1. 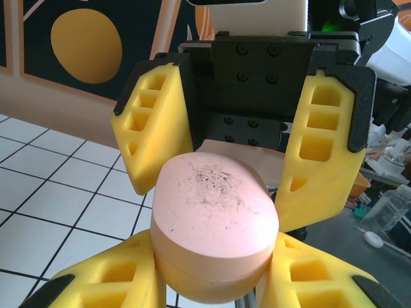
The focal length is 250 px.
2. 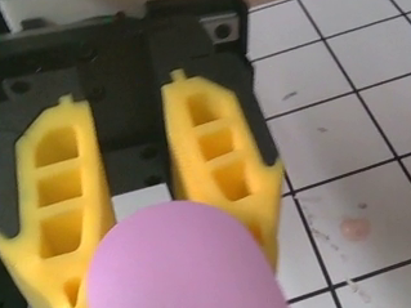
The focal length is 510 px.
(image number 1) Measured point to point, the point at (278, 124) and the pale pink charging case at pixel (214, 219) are 10cm apart.
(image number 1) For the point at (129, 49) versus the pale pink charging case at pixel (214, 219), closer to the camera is the pale pink charging case at pixel (214, 219).
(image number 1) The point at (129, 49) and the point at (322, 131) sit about 65cm from each other.
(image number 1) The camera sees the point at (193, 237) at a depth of 7cm.
